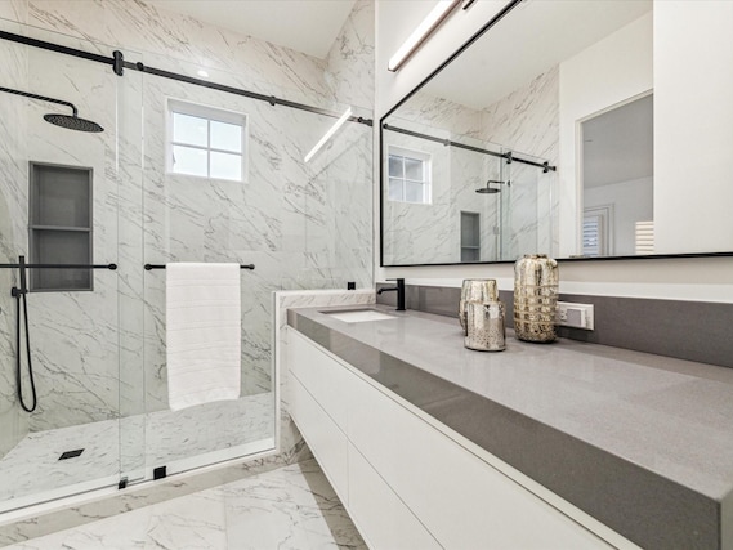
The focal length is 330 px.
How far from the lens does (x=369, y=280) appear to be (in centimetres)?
214

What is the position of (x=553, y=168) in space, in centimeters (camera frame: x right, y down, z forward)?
(57, -33, 97)

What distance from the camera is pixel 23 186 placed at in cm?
186

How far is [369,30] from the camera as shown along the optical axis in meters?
2.20

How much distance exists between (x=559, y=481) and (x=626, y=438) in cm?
9

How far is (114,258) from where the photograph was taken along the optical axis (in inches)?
75.4

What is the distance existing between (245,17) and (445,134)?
2070mm

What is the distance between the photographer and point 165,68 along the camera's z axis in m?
1.87

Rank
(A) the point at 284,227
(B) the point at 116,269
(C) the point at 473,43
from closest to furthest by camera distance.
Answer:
(C) the point at 473,43, (B) the point at 116,269, (A) the point at 284,227

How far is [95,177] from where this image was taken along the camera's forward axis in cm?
204

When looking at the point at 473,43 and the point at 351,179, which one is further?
the point at 351,179

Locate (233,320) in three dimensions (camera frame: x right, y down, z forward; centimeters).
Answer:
(-70, 24, 176)

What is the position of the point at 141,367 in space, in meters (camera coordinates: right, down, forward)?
(-1.25, 0.51, 1.87)

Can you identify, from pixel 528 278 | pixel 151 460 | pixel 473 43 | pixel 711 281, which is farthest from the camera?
pixel 151 460

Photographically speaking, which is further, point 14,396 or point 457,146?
point 14,396

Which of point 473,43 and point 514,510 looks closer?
point 514,510

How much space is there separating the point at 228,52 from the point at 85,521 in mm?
3036

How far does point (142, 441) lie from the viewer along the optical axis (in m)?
1.67

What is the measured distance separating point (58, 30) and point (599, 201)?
324 cm

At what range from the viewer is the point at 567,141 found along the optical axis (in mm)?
935

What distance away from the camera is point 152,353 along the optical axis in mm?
1849

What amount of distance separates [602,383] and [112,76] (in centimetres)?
253

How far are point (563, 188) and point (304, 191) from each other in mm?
1802
